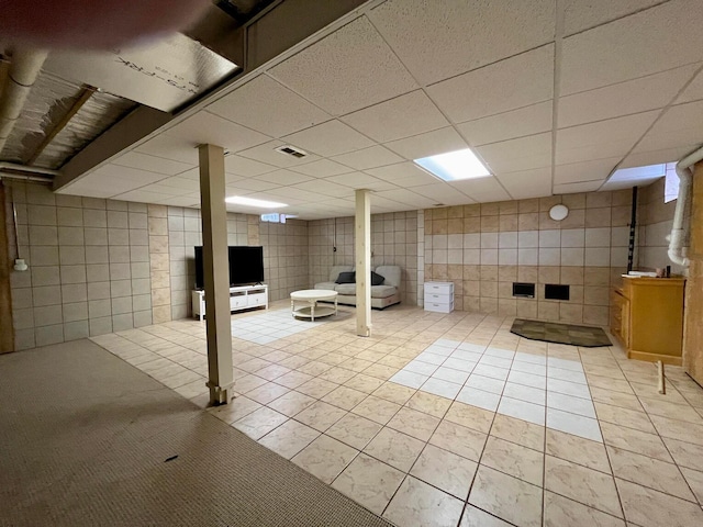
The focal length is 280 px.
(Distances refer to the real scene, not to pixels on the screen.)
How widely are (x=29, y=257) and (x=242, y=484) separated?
5.06 m

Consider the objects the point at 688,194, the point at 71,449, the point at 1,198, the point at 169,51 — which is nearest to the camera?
the point at 169,51

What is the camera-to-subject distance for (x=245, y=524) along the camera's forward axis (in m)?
1.44

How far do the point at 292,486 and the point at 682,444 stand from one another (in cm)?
271

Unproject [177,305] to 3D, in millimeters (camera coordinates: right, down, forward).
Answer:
(-3709, 901, 5930)

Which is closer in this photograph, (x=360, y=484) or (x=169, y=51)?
(x=169, y=51)

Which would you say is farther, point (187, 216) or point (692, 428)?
point (187, 216)

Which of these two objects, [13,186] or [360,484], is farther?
[13,186]

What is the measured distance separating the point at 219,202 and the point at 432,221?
5.17 meters

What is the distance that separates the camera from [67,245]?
177 inches

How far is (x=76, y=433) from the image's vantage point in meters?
2.22

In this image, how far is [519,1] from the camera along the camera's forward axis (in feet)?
3.49

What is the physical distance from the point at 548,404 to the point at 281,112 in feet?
10.7

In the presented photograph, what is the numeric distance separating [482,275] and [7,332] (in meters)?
8.11

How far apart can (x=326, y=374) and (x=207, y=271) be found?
1.70 metres

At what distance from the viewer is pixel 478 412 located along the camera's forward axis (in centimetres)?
242

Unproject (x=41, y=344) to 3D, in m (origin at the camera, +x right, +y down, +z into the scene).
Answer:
(-4.78, 1.24, 4.29)

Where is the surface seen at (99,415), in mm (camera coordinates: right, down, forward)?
(-2227, 1344, 2459)

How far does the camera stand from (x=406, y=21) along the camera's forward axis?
115 cm

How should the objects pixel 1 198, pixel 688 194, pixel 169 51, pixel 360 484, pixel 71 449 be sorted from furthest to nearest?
pixel 1 198
pixel 688 194
pixel 71 449
pixel 360 484
pixel 169 51

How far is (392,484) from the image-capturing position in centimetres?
167

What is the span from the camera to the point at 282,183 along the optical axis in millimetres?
3945

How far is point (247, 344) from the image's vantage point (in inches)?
170
